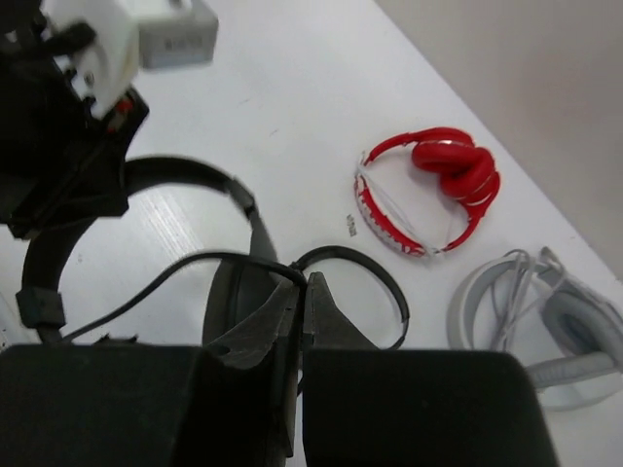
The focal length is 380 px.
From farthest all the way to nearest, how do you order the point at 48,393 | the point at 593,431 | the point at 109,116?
1. the point at 593,431
2. the point at 109,116
3. the point at 48,393

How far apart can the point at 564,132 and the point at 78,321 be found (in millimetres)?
674

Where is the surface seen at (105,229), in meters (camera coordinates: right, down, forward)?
(-0.258, -0.002, 0.457)

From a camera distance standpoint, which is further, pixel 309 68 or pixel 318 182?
pixel 309 68

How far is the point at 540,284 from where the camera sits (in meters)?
0.54

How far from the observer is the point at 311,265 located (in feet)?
1.63

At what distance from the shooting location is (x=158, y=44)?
168 mm

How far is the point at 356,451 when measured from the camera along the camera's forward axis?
28 millimetres

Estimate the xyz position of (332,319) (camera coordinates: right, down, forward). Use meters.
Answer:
(0.003, 0.022, 0.094)

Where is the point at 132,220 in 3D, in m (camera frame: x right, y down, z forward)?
(-0.230, -0.013, 0.467)

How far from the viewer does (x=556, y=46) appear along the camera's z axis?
0.49 metres

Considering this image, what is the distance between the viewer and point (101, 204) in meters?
0.24

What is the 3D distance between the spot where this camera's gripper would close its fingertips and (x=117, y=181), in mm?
158

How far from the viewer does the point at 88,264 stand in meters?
0.44

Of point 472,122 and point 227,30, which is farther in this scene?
point 472,122

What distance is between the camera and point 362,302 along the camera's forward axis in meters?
0.50

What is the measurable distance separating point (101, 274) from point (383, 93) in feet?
1.57

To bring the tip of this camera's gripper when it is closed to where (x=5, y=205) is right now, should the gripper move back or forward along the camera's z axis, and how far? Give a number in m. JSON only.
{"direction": "forward", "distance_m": 0.034}

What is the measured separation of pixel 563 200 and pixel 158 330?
61.6 centimetres

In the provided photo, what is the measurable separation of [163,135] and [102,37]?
1.216ft

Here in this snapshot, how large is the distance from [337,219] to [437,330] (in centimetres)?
20.0

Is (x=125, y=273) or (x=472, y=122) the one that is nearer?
(x=125, y=273)

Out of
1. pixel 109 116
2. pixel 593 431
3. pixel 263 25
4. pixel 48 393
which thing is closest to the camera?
pixel 48 393

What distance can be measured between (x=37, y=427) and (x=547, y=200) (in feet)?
2.32

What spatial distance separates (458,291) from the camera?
521 millimetres

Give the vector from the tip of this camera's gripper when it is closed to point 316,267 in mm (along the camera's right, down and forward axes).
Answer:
(2, 28, 348)

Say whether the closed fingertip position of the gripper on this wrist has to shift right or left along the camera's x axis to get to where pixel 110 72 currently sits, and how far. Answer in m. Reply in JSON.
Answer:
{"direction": "left", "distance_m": 0.085}
